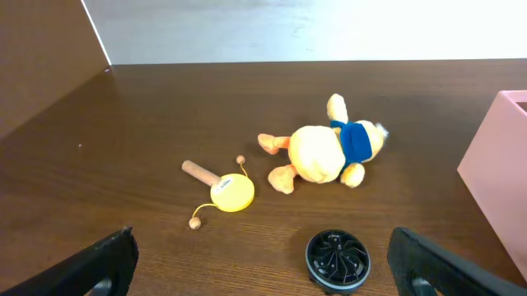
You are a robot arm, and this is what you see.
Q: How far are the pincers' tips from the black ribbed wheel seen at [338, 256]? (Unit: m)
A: About 0.15m straight-line.
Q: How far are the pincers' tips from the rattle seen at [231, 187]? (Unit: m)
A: About 0.22m straight-line.
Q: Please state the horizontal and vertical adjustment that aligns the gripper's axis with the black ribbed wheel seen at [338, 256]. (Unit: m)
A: It's 0.06m to the right and 0.10m down.
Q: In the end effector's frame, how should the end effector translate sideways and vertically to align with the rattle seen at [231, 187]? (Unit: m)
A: It's 0.04m to the left and 0.10m down.
